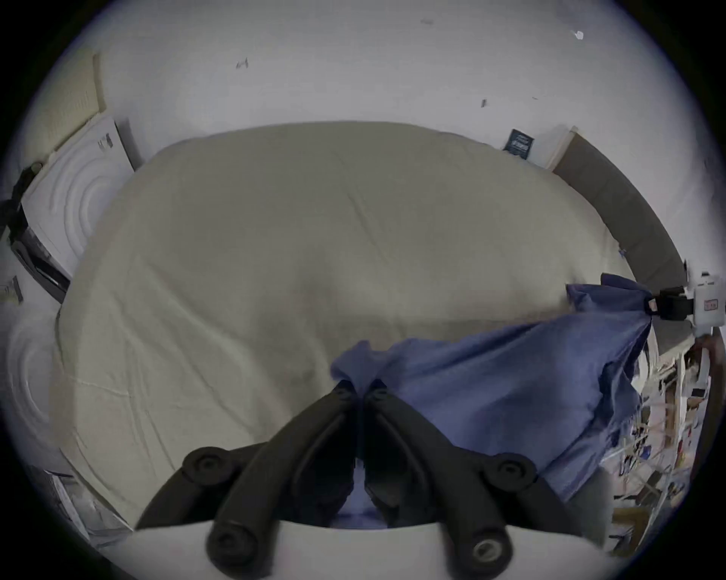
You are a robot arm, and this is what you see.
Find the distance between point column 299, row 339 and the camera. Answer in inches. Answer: 9.0 inches
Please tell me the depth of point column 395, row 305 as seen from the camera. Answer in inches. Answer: 10.3 inches
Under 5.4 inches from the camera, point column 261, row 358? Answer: nope
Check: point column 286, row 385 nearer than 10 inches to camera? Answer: yep
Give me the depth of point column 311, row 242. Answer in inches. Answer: 11.7 inches
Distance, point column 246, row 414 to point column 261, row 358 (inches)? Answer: 2.6 inches
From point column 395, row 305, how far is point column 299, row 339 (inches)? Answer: 4.7 inches
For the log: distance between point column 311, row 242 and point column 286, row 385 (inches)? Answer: 7.6 inches
